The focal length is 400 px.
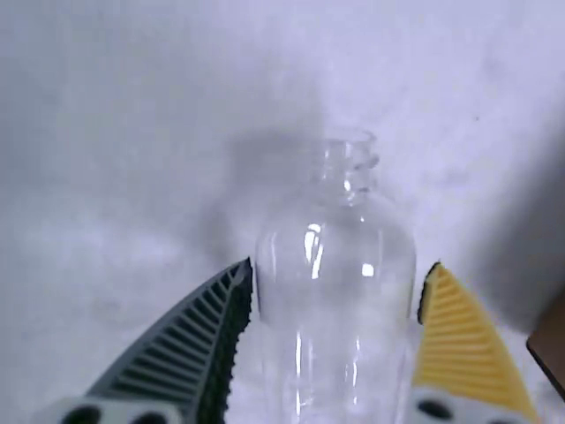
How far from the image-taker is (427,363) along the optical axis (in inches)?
3.44

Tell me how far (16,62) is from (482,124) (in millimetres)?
129

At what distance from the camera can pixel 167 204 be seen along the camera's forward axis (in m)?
0.122

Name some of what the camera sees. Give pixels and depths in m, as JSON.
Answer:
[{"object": "topless bottle", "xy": [335, 203], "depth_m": 0.118}]

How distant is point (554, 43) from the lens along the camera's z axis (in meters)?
0.107

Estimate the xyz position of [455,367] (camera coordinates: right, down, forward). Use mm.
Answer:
(37, 33, 85)

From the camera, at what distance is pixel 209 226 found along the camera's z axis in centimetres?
12.5

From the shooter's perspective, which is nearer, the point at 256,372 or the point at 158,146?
the point at 158,146

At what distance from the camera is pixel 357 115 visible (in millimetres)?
113

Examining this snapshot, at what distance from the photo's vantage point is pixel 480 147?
0.117m

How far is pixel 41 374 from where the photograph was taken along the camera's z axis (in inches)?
5.72

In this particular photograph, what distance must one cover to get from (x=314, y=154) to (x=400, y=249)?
4.0 centimetres

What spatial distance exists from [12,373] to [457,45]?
0.182m

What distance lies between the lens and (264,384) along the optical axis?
14.4 centimetres

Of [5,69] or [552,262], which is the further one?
[552,262]

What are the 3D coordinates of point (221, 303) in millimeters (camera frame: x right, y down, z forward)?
(-17, 24, 108)

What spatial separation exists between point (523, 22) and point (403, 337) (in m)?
0.098
